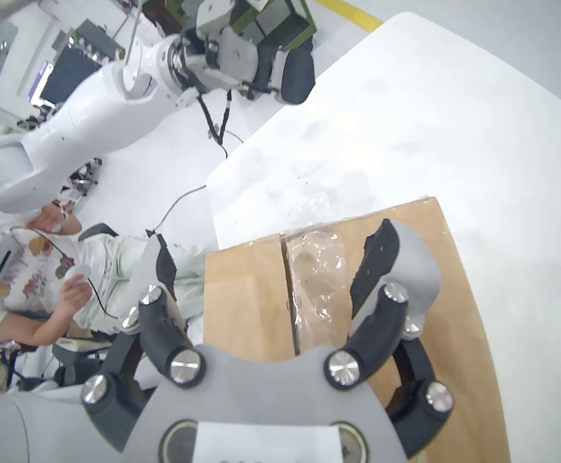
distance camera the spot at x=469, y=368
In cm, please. 10.6
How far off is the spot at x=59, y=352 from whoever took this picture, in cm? 75.2
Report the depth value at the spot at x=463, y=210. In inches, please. 10.0
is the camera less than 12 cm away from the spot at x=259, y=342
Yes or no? No.
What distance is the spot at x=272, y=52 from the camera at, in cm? 22.8
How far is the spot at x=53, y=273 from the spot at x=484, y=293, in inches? 43.2
